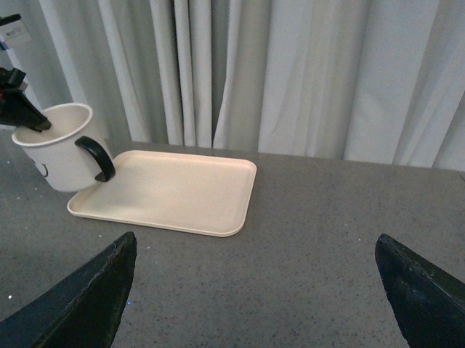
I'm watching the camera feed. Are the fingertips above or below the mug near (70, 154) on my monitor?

below

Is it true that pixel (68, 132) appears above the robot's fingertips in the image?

yep

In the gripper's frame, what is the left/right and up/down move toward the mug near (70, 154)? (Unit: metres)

left: 0.226 m, then down: 0.095 m

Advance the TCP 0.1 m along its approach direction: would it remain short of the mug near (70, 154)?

yep

